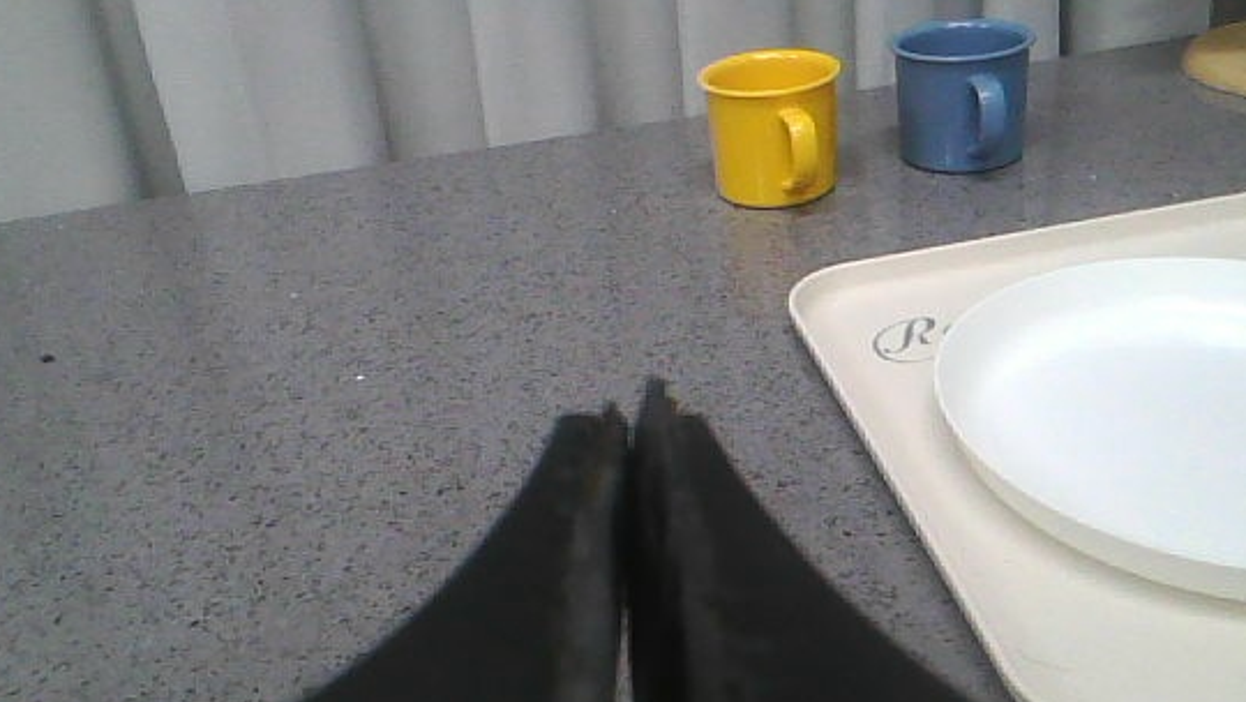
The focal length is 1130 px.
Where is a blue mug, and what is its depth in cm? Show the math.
Pixel: (961, 68)
Edge pixels: (898, 95), (1025, 95)
Apparent size = 1025 - 898 = 127 px
True size ≈ 6.7 cm
Distance = focal length · true size / apparent size = 1130 · 6.7 / 127 = 59.6 cm
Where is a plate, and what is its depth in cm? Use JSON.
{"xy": [1166, 409], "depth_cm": 40.8}
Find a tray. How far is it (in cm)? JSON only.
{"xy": [1154, 675], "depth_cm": 30.4}
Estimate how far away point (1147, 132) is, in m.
0.662
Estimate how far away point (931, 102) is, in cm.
62.6
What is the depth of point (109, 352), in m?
0.553
